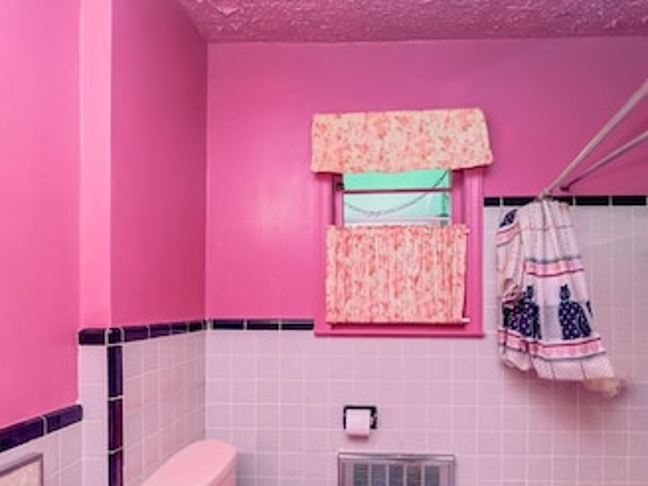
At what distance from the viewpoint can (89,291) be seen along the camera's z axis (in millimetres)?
1475

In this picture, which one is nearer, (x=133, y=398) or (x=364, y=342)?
(x=133, y=398)

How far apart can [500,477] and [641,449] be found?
613mm

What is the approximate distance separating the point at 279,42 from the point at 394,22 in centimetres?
53

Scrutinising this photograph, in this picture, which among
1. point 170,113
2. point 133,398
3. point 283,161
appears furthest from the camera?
point 283,161

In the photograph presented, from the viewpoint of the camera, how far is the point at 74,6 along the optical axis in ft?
4.94

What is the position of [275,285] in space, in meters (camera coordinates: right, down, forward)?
(-0.20, 0.20, 2.25)

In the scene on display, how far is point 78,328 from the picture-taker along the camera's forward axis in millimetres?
1446

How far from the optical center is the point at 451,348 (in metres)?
2.10

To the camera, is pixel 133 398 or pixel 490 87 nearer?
pixel 133 398

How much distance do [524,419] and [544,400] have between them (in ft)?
0.40

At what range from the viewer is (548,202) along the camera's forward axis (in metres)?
1.82

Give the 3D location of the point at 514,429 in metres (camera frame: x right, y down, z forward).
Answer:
(0.83, 0.82, 2.03)

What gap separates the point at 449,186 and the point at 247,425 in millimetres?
1396

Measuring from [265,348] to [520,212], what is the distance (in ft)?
4.05

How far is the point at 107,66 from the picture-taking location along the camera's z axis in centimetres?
153

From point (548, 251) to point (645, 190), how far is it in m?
0.69

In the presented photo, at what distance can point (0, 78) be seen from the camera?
3.99 feet

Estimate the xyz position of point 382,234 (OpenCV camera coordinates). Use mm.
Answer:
(267, -30, 2160)

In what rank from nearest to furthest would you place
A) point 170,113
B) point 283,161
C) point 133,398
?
point 133,398 → point 170,113 → point 283,161

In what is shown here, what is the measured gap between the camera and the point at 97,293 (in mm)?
1474

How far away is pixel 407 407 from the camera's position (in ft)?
6.90
